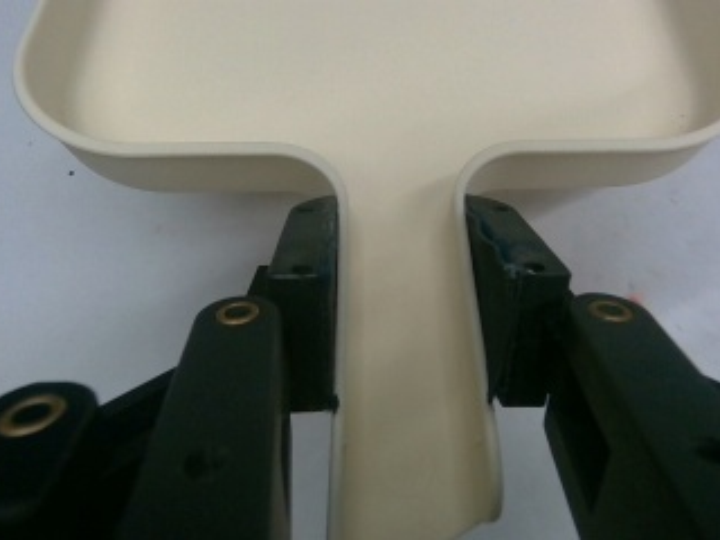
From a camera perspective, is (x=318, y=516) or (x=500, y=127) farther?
(x=318, y=516)

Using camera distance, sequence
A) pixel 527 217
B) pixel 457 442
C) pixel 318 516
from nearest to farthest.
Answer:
pixel 457 442 < pixel 318 516 < pixel 527 217

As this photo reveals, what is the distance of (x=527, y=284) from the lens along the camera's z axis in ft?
0.238

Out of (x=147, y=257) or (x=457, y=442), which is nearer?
(x=457, y=442)

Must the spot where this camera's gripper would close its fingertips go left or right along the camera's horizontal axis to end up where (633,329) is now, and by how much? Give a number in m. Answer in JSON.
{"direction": "right", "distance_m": 0.030}

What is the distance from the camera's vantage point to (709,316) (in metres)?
0.145

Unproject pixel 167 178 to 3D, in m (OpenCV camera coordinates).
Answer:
(-0.041, -0.020, 0.106)

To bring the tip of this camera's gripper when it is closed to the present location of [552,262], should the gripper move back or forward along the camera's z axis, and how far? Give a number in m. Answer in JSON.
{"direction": "back", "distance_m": 0.032}

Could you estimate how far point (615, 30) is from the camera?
12.9 cm

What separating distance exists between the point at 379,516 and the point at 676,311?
0.116 metres

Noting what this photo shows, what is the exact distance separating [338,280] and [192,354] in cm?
3.4

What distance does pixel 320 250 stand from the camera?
0.265ft

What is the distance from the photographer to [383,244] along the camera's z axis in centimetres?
10.5

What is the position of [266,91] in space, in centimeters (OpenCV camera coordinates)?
(-2.4, -4.6, 12.7)

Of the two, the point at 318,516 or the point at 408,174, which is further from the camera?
the point at 318,516

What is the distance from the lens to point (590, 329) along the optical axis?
0.067 m

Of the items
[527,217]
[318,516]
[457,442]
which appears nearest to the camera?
[457,442]

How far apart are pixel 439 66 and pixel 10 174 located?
16.7 cm

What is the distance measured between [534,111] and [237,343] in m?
0.095

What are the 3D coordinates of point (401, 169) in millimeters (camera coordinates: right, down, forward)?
(10, -23, 113)

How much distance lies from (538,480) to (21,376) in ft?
0.545

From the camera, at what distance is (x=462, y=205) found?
3.78 inches

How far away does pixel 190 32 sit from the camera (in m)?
0.134

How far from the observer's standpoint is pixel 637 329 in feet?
0.219

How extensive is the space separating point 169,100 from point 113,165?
0.034m

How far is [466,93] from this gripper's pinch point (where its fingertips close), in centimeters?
4.7

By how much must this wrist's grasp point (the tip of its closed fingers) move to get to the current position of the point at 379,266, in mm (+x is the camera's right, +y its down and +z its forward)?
(-4, 4, -4)
